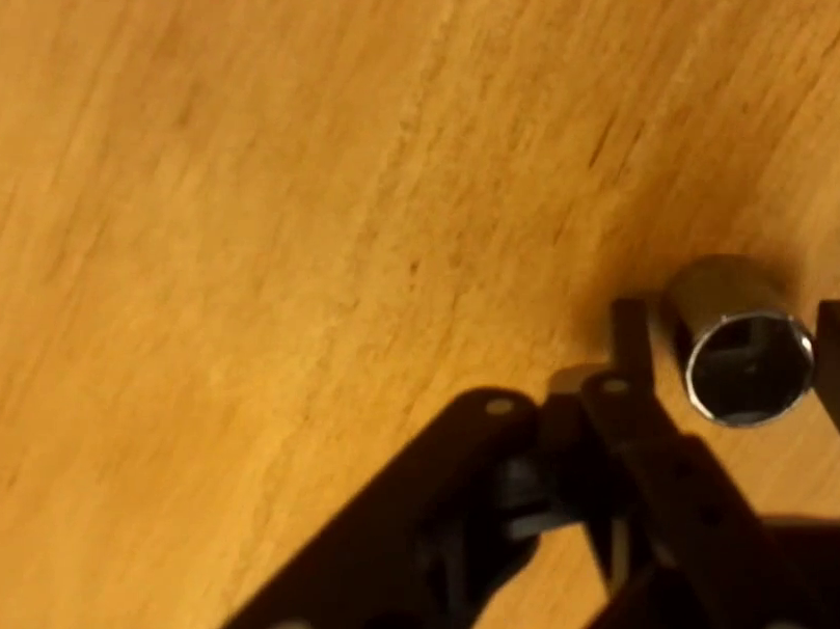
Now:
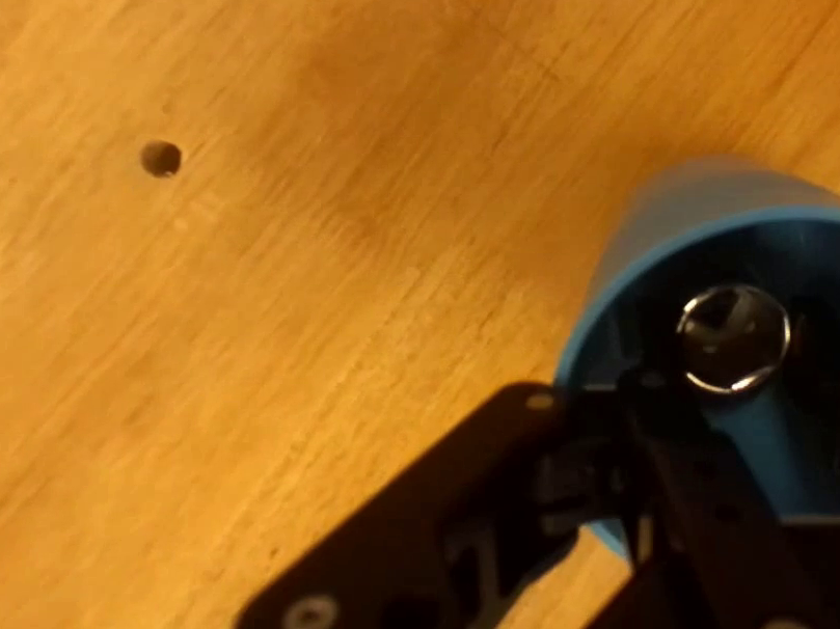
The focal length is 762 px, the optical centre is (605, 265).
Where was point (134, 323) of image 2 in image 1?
out of view
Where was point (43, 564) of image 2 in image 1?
[135, 334]
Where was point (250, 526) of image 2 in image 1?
[373, 247]
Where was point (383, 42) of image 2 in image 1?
out of view
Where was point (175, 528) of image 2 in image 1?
[281, 265]
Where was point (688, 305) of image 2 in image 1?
moved
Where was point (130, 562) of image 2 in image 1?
[239, 315]
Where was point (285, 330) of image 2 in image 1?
out of view
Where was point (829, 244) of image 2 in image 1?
moved
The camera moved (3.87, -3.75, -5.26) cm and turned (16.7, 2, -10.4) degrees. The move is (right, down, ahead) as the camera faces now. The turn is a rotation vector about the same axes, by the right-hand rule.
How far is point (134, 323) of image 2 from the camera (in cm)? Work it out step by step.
Match in image 1: out of view, so can't triangulate
Depth by eye ≈ 19.3 cm
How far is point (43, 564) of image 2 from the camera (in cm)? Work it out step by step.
Match in image 1: (135, 334)
Lens distortion: small
With the camera's turn undone = (135, 334) rotated by (-16.7, -2, 10.4) degrees = (44, 475)
Disparity in y = 475 − 564 = -89 px
Pixels from centre = 475 − 265 = 210 px
Depth = (focal length × move down − pixels from centre × move ahead) ÷ disparity = (762 × (-3.75) − 210 × (-5.26)) ÷ (-89) = (-2857.5 − (-1104.6)) ÷ (-89) = -1752.9 ÷ (-89) = 19.7 cm
